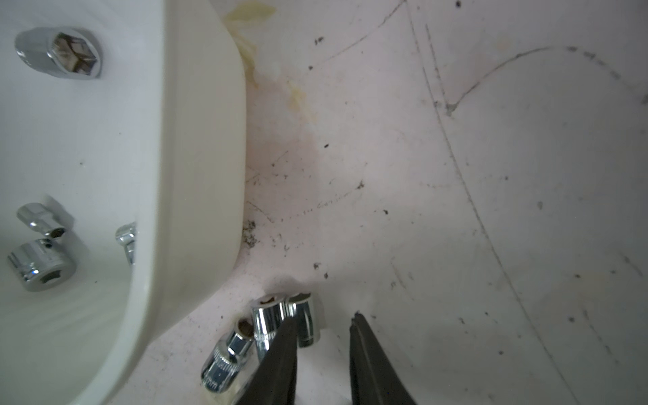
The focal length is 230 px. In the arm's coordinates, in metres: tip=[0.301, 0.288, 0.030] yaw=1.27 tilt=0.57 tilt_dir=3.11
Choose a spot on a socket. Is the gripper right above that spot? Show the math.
Socket: pixel (303, 321)
Where the gripper would land: (327, 312)
Offset right in the picture ≈ -0.009 m
Offset up in the picture ≈ 0.000 m
Picture right, in the arm's axes = (cos(yaw), sin(yaw)) = (cos(1.27), sin(1.27)) = (0.296, 0.955)
Picture up, in the arm's axes = (-sin(yaw), cos(yaw)) = (-0.955, 0.296)
Move = offset right · picture right + offset up · picture up = -0.009 · (0.296, 0.955) + 0.000 · (-0.955, 0.296) = (-0.003, -0.009) m
New position = tip + move = (0.301, 0.288) + (-0.003, -0.009) = (0.298, 0.279) m
Length of the move = √((-0.003)² + (-0.009)²) = 0.009 m
Lined up (within 0.02 m)? 0.009 < 0.02, so yes
